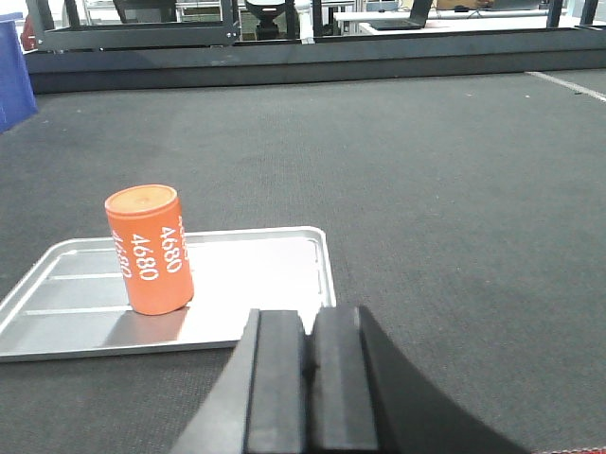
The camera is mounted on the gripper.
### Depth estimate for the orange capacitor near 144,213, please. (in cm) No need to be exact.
The orange capacitor near 144,213 lies at roughly 30 cm from the camera.

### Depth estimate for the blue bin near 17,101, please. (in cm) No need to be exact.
The blue bin near 17,101 lies at roughly 79 cm from the camera.

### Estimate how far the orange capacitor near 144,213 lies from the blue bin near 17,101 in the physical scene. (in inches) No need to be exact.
The estimated distance from the orange capacitor near 144,213 to the blue bin near 17,101 is 25 in.

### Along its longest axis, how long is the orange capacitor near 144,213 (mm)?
Along its longest axis, the orange capacitor near 144,213 measures 90 mm.

